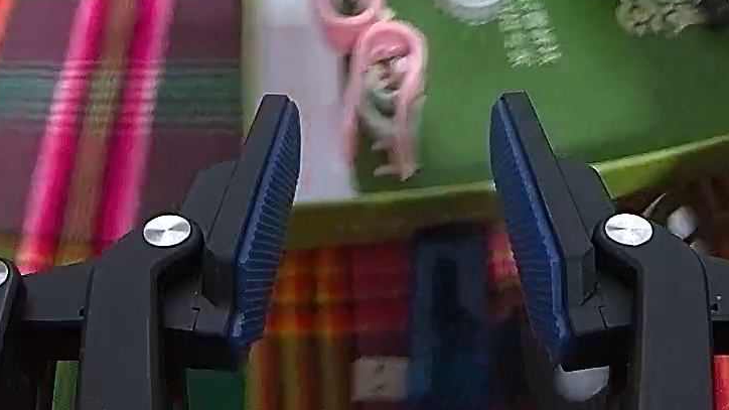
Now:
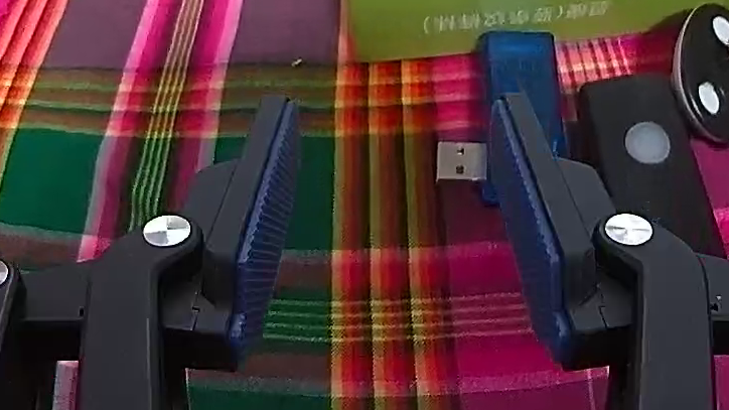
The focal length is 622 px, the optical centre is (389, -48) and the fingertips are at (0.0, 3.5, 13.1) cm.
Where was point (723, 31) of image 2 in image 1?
[680, 226]
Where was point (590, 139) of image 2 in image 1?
[519, 343]
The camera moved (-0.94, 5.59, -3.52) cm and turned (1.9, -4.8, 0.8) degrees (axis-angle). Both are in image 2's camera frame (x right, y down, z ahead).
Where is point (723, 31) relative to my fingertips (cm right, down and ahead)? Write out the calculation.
Same point in image 1: (680, 226)
Lens distortion: too large to triangulate
Depth ≈ 17.5 cm
Right of the camera ≈ 10.5 cm
Down from the camera ≈ 2.5 cm
Offset = (right, down, depth) - fingertips = (10.5, 2.5, 17.5) - (0.0, 3.5, 13.1) = (10.5, -1.0, 4.4) cm
Is that point where the fingertips would close? no
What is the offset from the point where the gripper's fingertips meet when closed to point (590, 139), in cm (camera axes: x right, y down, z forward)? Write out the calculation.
Same point in image 1: (519, 343)
Lens distortion: too large to triangulate
Depth ≈ 15.3 cm
Right of the camera ≈ 5.3 cm
Down from the camera ≈ 4.9 cm
Offset = (right, down, depth) - fingertips = (5.3, 4.9, 15.3) - (0.0, 3.5, 13.1) = (5.3, 1.4, 2.2) cm
Is that point where the fingertips would close? no
